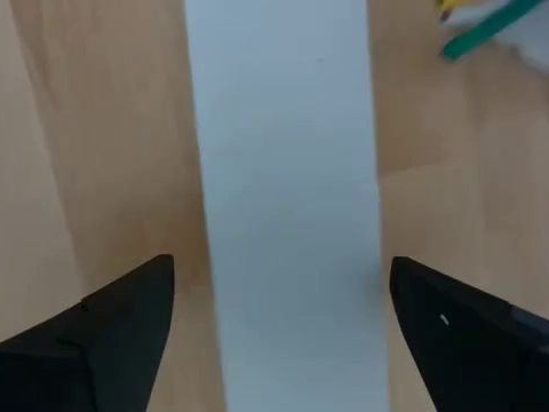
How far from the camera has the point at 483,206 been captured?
127 millimetres

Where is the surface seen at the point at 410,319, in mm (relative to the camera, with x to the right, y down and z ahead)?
(34, 29, 96)

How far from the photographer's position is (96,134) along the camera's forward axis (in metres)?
0.123

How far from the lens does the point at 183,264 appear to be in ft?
0.411

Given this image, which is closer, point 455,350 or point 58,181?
point 455,350

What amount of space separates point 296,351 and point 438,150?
0.268 ft

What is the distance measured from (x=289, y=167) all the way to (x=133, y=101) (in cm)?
5.8

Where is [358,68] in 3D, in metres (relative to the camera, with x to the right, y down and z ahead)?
(0.026, -0.042, 0.116)

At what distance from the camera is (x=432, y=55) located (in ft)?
0.405

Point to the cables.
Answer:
(494, 29)

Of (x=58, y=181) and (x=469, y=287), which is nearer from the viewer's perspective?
(x=469, y=287)

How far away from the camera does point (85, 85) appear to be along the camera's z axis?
122mm

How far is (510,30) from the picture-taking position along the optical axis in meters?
0.119

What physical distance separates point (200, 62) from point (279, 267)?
0.231 ft

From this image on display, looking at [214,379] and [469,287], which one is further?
[214,379]

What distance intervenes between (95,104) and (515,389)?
13.4 cm

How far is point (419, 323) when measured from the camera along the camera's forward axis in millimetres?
92

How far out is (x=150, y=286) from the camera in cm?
8.2
